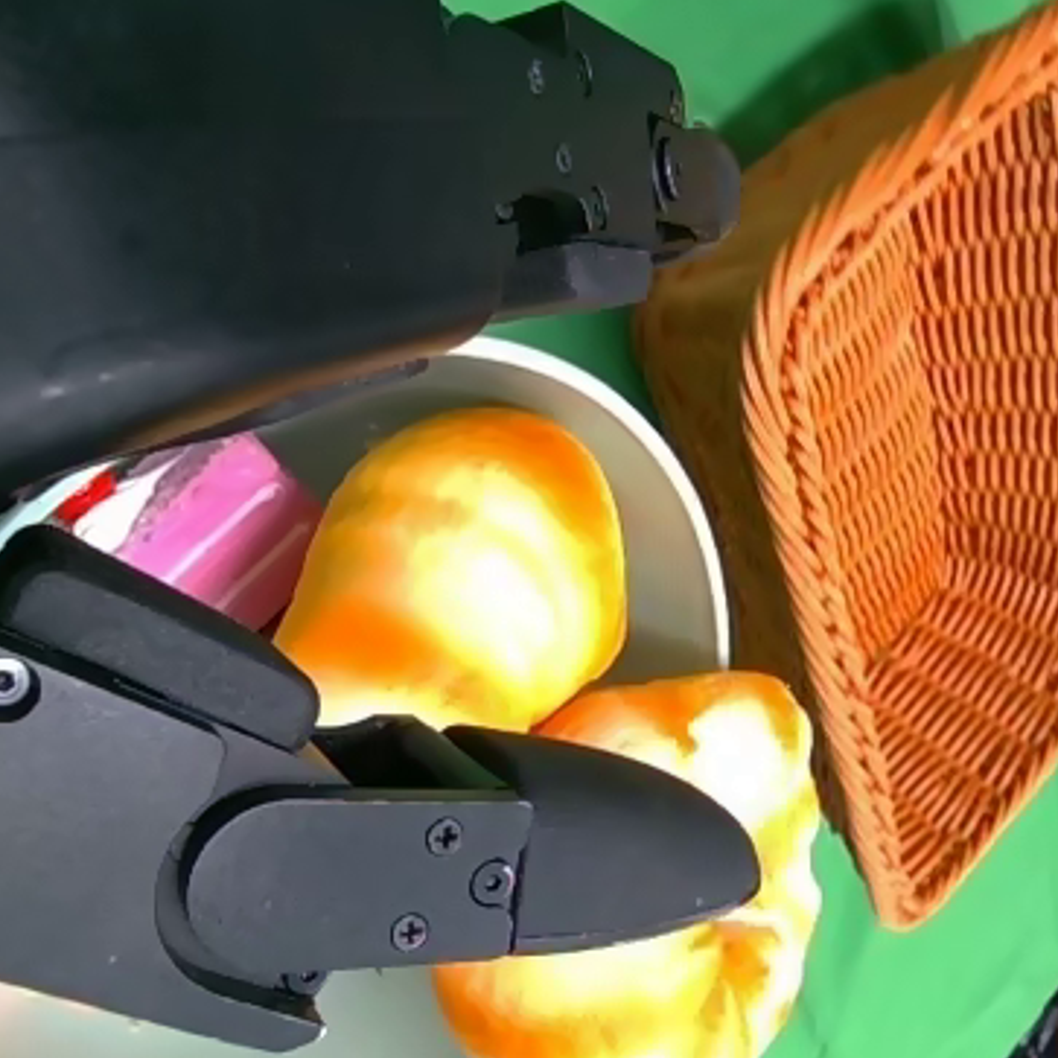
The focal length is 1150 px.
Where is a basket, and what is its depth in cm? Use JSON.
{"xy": [977, 380], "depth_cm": 43.9}
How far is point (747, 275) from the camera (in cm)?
28.9
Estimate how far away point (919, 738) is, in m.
0.482
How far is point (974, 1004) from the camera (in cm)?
76.6
